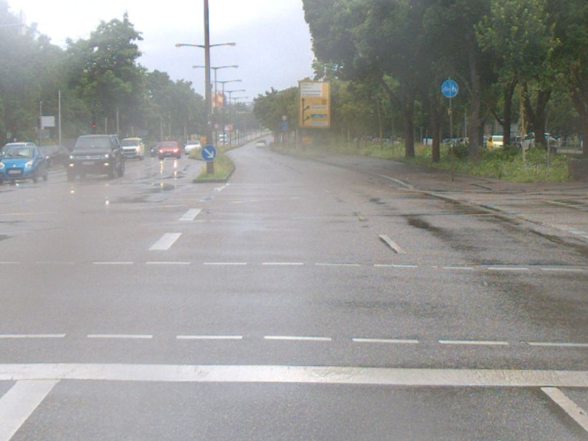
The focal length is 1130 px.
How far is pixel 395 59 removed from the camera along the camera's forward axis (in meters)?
58.7

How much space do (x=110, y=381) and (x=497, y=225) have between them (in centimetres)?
1338

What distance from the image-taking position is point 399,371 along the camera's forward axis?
25.4ft

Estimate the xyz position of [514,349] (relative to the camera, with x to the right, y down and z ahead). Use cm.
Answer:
(168, 93, 869)

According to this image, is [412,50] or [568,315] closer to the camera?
[568,315]

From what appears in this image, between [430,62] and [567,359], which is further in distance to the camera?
[430,62]

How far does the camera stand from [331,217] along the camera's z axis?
2147 cm

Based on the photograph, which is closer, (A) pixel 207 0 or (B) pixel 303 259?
(B) pixel 303 259

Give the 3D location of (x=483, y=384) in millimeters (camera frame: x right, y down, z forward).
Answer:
(1235, 1017, 7473)

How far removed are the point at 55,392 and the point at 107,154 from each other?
40.4 metres

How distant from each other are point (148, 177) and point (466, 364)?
1347 inches

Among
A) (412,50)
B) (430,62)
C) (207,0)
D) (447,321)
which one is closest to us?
(447,321)

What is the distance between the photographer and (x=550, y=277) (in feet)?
43.5

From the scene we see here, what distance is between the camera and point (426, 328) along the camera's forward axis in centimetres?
952

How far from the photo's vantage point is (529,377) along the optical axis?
25.1 ft

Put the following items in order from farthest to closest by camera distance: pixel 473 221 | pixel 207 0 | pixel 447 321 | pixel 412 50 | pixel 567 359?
pixel 412 50 > pixel 207 0 > pixel 473 221 > pixel 447 321 > pixel 567 359

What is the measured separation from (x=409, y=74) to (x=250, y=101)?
19.2 m

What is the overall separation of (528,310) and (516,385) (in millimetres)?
3335

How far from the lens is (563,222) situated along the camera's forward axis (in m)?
20.2

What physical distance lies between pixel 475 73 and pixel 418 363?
138 feet

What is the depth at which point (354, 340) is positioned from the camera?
354 inches

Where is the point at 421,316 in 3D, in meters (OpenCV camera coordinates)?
(1.15, 0.82, 10.21)

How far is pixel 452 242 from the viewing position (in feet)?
55.3
